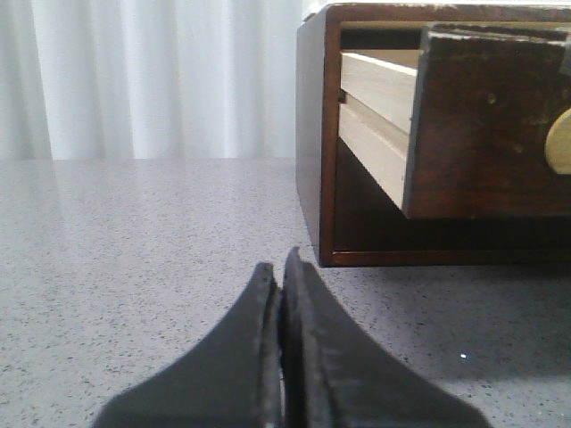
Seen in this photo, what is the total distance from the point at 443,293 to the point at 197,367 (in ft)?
1.01

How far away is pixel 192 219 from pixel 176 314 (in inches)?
7.51

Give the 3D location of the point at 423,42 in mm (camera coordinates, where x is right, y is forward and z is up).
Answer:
(54, 173, 60)

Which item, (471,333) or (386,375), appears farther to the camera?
(471,333)

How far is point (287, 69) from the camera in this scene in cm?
74.9

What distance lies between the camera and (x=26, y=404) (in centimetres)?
23.1

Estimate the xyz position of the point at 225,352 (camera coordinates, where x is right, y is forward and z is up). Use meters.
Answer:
(-0.010, 0.070, -0.025)

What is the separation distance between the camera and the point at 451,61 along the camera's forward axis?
0.17 meters

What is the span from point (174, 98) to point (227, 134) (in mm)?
107

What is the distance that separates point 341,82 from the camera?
33.4 cm

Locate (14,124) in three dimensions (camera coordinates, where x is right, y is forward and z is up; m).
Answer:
(-0.465, 0.755, 0.120)

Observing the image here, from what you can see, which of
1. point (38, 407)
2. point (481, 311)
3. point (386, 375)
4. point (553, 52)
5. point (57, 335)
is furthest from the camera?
point (481, 311)

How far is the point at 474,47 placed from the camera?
16.9cm

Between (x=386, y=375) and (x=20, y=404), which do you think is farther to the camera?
(x=20, y=404)

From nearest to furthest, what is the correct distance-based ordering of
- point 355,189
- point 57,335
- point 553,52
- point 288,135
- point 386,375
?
point 386,375
point 553,52
point 57,335
point 355,189
point 288,135

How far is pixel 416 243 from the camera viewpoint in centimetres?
37.6

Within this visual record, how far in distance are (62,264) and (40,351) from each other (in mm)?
128

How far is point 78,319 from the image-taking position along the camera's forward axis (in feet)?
1.00

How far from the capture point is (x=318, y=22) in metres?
0.36

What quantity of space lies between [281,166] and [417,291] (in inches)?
16.71

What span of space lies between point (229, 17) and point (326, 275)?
515 mm

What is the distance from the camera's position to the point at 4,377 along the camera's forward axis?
25.0cm

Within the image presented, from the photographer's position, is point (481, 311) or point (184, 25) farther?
point (184, 25)
